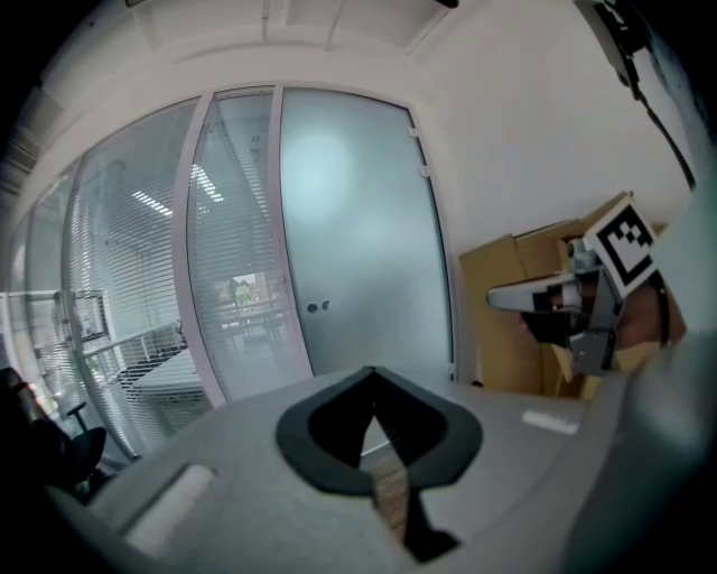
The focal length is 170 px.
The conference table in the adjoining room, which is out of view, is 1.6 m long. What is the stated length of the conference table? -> 1.6 m
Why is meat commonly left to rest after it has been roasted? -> Resting allows the juices to redistribute, so that the meat remains moist when it is carved.
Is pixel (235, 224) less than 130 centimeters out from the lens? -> yep
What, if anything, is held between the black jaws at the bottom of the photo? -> Nothing; the jaws appear empty.
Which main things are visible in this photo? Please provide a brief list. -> Frosted door, glass partition, blinds, cardboard, grippers, chair
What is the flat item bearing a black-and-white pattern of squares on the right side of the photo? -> It is a square fiducial marker, similar to a simple QR code.
